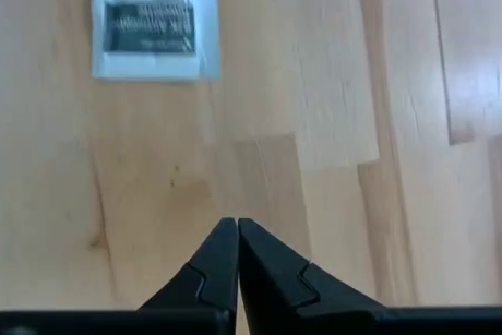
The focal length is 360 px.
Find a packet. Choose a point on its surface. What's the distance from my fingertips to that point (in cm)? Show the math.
Where the fingertips would meet: at (245, 238), depth ≈ 10.9 cm
Packet: at (155, 44), depth ≈ 14.4 cm
Forward = object depth - fingertip depth = 14.4 - 10.9 = 3.5 cm
Right of the fingertips ≈ -3.3 cm
Down from the fingertips ≈ -7.3 cm
Straight-line distance = sqrt(forward^2 + right^2 + down^2) = sqrt(3.5^2 + (-3.3)^2 + (-7.3)^2) = 8.7 cm
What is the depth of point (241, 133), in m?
0.156
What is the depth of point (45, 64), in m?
0.135
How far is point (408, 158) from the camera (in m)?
0.178
